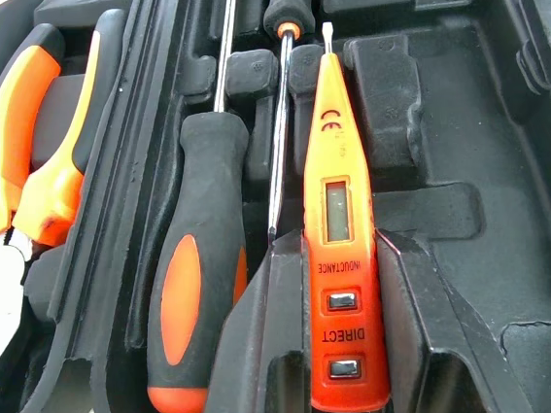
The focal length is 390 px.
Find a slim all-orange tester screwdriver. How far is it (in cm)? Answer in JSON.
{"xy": [350, 361], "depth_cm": 8.0}
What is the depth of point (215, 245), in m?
0.108
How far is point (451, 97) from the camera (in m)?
0.137
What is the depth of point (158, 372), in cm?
9.5
